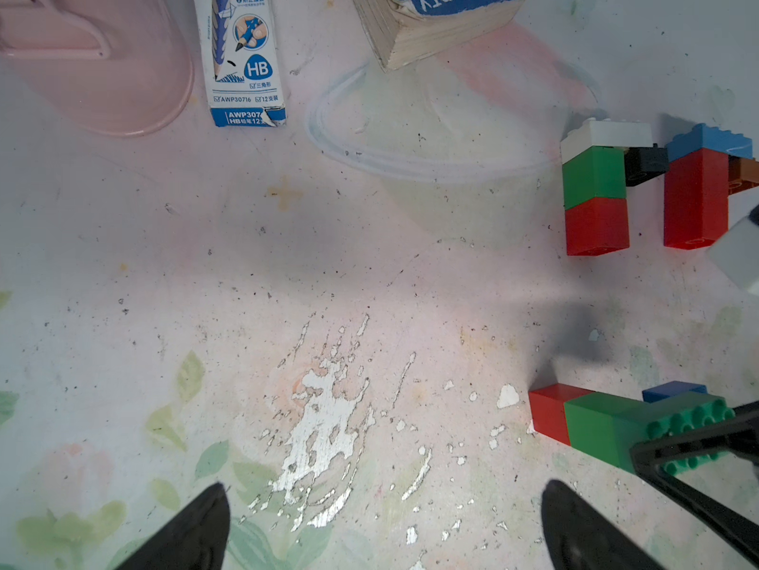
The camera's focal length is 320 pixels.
Operator: To grab the brown brick located at 745,172, do I steer left or right?
Robot: Right.
Operator: Lateral shift needed to align the end effector with the pencil box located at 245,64 (m)?
Robot: 0.093 metres to the left.
Operator: Can you tell me how I should move the hand, sideways, vertically and forward or back, to get to the book (m)?
Robot: 0.034 metres to the right; 0.149 metres up; 0.225 metres forward.
Operator: How far forward along the tool axis does the brown brick located at 745,172 sit relative to the gripper's fingertips (m)?
Robot: 0.250 metres.
Operator: how much do we shift the wrist sideways to center the fingers on the pink pen cup
Answer in m.
Robot: 0.142 metres to the left.
Operator: Side offset from my fingertips to the black brick located at 644,165 (m)?
Robot: 0.218 metres to the right.
